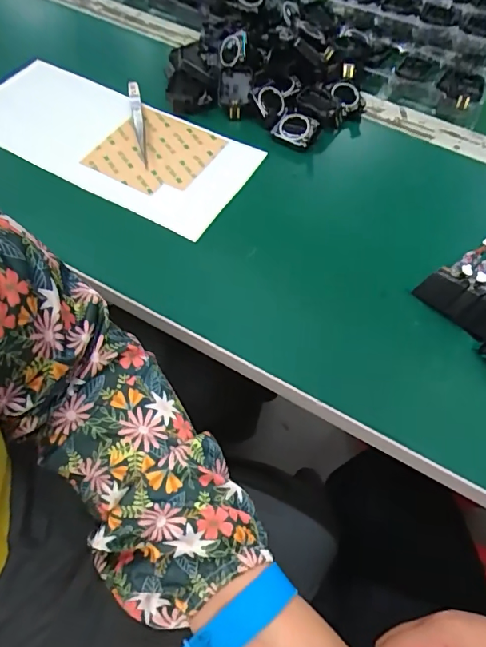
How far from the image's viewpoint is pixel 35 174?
0.434 m

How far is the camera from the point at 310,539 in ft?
1.562

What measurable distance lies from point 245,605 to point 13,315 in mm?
189

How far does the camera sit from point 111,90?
1.621 ft

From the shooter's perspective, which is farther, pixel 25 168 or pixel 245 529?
pixel 25 168

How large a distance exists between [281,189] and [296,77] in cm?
14.8

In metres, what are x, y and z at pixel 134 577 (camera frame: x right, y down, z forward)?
(-0.057, 0.134, 0.249)

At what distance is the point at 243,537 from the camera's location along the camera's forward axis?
0.256 m

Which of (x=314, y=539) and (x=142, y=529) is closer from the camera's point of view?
(x=142, y=529)

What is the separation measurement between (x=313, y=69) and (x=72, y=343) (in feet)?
1.317

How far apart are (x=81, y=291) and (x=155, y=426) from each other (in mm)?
99

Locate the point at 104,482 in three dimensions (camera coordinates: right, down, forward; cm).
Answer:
(-8.0, 9.1, 27.0)

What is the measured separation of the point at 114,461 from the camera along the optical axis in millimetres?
269

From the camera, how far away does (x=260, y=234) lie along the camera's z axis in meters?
0.482

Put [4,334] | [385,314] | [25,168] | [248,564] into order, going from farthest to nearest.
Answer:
[385,314] > [25,168] > [248,564] > [4,334]

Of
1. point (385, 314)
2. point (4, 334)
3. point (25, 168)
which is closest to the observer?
point (4, 334)

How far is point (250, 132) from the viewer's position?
46.9 cm

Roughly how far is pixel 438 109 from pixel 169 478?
0.465 m

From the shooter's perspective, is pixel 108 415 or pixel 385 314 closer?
pixel 108 415

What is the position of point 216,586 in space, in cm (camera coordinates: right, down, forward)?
(-1.4, 13.8, 24.7)

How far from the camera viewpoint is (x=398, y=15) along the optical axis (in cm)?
58.3

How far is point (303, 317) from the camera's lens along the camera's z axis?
543 mm

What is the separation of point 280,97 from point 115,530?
1.381 ft
